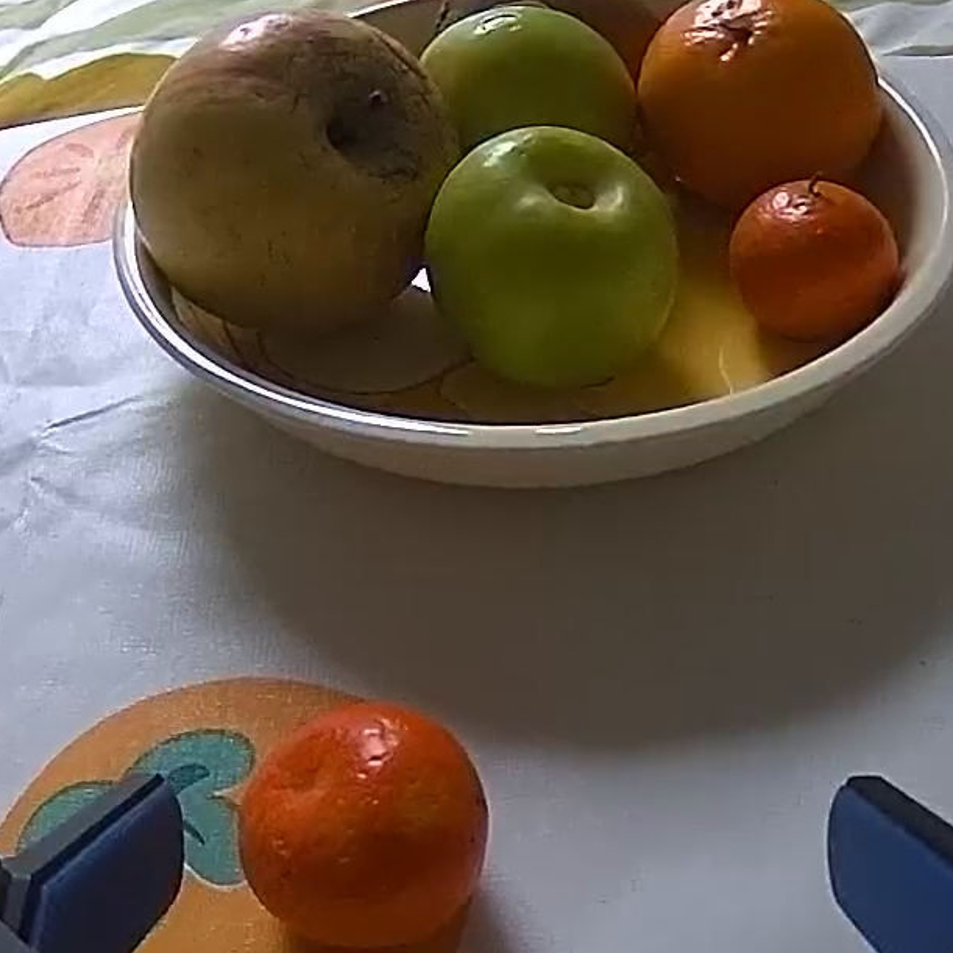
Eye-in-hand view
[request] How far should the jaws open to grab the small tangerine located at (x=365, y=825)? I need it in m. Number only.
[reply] 0.038
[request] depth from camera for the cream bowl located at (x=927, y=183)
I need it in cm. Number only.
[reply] 25.3
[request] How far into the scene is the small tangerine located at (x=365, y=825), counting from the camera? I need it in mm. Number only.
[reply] 161
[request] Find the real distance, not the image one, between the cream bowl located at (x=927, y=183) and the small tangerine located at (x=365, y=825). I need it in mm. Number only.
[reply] 195
